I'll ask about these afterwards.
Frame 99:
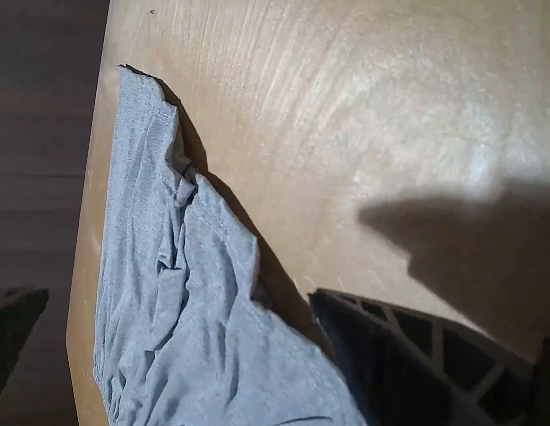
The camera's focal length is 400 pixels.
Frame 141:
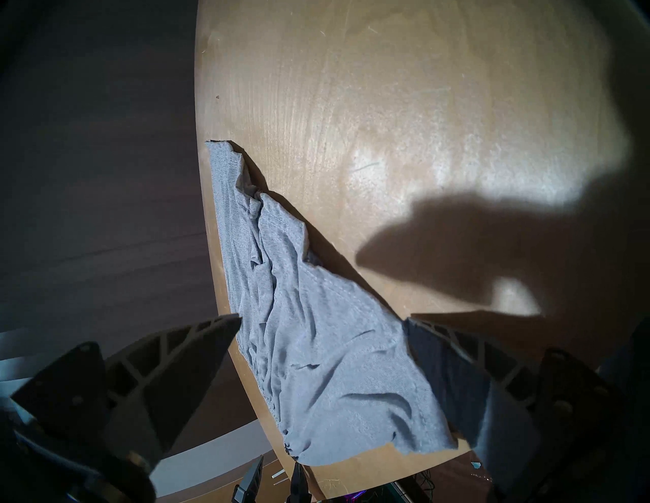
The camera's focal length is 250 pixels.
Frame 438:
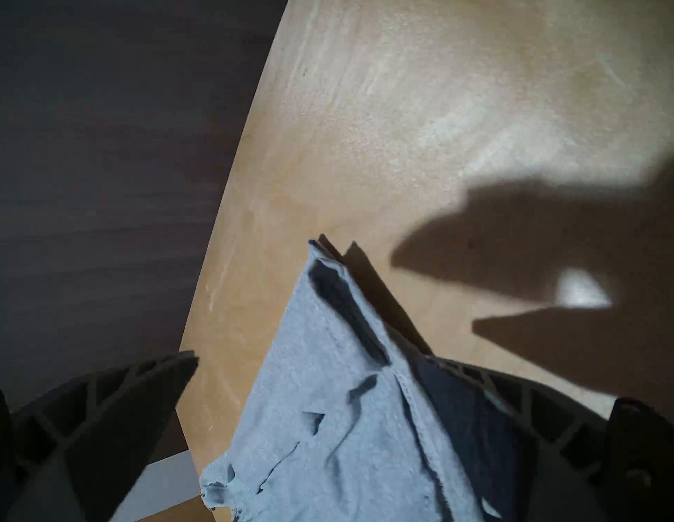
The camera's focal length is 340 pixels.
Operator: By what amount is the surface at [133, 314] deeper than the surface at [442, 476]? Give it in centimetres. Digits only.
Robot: 122.0
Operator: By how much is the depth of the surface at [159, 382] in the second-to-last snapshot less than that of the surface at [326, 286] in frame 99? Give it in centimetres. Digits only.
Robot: 12.4
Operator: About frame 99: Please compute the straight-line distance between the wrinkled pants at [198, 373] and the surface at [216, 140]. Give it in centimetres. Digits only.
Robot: 15.6
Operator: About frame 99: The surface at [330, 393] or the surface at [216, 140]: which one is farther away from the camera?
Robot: surface at [216, 140]
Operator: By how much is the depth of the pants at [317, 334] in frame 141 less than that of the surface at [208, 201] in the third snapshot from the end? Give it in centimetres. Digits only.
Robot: 3.4
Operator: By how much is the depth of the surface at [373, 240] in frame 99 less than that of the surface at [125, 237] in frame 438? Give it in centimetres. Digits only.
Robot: 82.4
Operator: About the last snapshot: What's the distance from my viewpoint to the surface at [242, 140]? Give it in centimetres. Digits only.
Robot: 26.6
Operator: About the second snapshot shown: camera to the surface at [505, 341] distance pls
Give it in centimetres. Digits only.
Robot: 8.6
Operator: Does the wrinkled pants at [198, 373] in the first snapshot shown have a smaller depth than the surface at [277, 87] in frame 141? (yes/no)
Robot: no
